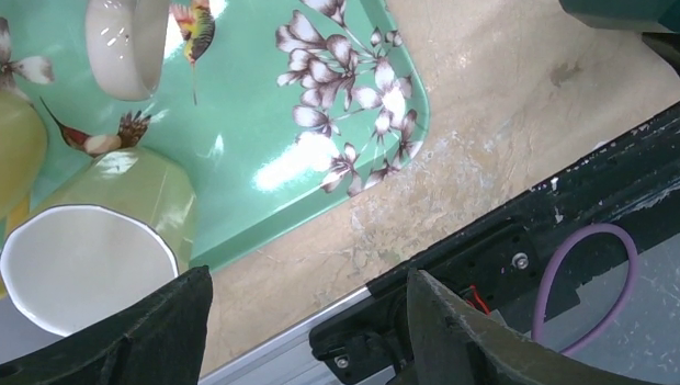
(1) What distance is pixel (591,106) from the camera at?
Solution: Approx. 35.1 cm.
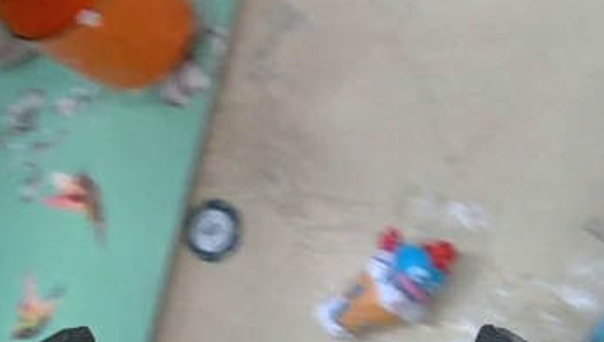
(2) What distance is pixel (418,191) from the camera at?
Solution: Approx. 42.7 cm.
